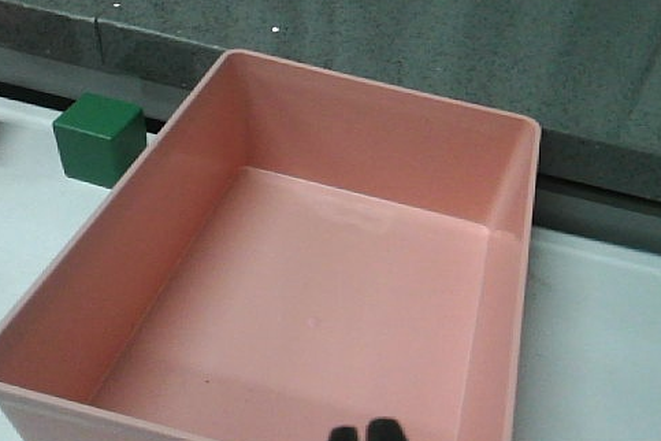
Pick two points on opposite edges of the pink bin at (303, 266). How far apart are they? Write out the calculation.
Physical size ~ 23.7 cm
Edges: (65, 249), (516, 355)
Size in the image = sqrt((516 - 65)**2 + (355 - 249)**2) = 463 px
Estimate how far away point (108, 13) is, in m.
0.52
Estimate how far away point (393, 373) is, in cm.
43.2
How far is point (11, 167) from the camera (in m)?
0.52
